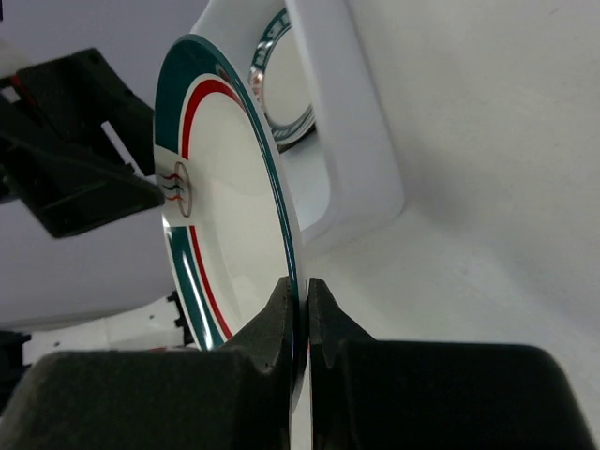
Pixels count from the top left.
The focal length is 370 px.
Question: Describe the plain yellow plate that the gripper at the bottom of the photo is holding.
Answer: The plate at the gripper isn't plain yellow; it is white with a green rim and a red stripe.

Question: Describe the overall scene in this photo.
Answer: A black gripper at the bottom of the view holds a patterned plate by its edge, while another dark gripper-like device reaches in from the left. Behind the plate is a white container with a similar round, patterned item inside, resting on a pale surface.

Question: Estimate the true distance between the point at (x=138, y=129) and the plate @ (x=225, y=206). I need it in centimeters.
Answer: approximately 10 cm

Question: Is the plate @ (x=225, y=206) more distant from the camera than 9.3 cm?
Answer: yep

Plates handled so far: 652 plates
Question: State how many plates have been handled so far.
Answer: 652 plates

